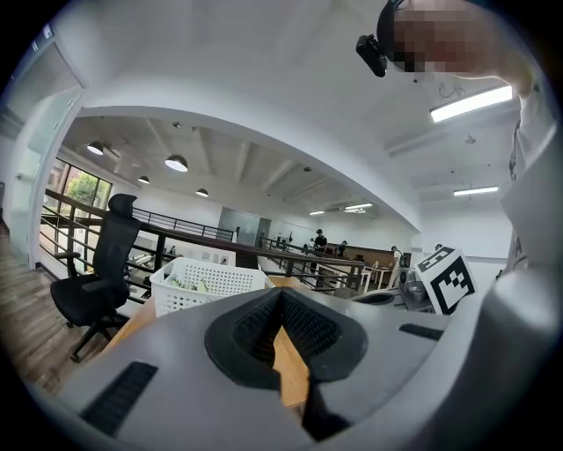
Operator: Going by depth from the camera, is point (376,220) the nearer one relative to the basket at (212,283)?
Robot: No
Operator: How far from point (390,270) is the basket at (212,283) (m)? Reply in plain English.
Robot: It's about 5.3m.
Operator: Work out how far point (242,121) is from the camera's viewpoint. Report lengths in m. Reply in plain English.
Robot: That's 1.2m.
